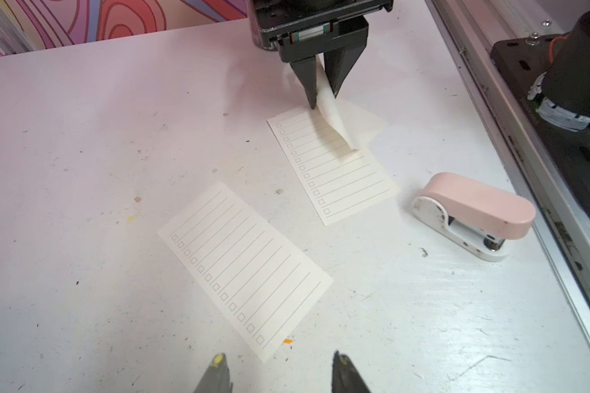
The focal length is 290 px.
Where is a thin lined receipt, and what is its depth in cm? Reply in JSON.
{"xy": [263, 281], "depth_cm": 21.6}
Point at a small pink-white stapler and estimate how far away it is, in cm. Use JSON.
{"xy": [473, 212], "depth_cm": 18.6}
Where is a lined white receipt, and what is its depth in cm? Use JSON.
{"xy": [347, 183], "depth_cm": 25.3}
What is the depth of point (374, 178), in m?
0.251
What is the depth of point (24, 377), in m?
0.206
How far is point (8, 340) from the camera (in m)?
0.223
